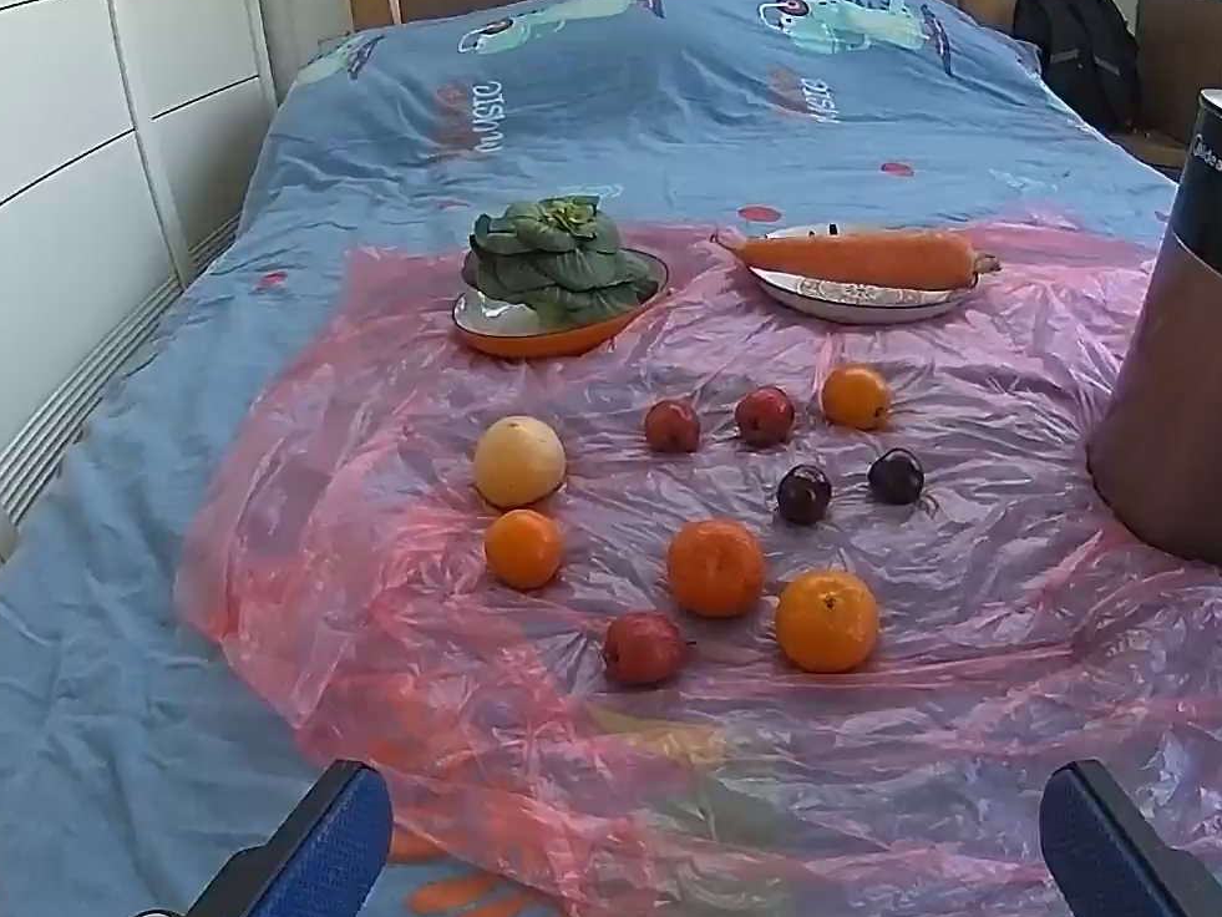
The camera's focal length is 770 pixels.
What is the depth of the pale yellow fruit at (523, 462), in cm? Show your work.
Physical size ≈ 5.0 cm
Endpoints: (473, 462), (564, 462)
Size in pixels = 564 - 473 = 91 px
Distance from the camera = focal length * physical size / size in pixels = 770 * 5.0 / 91 = 42.3 cm
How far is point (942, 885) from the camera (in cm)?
24.6
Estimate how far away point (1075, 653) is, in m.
0.32
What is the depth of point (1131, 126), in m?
1.50
